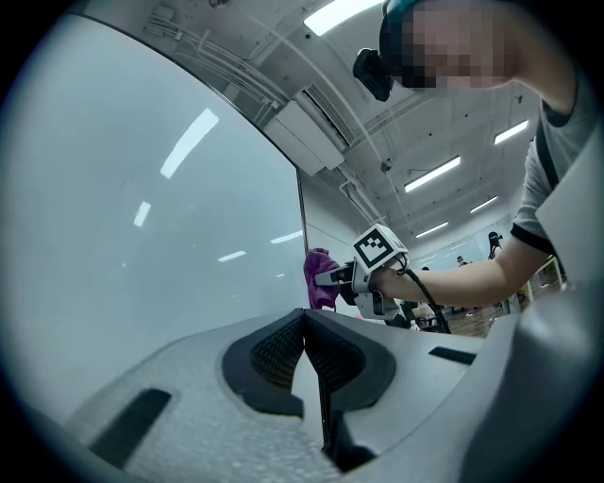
cloth pixel ... column 321, row 295
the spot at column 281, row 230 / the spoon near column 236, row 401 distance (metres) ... Not visible
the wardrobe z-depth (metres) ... No wardrobe visible
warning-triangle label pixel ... Warning-triangle label not visible
depth to the spot at column 227, row 115 (metres) ... 0.292
the spot at column 306, row 124 camera distance (metres) ... 1.303
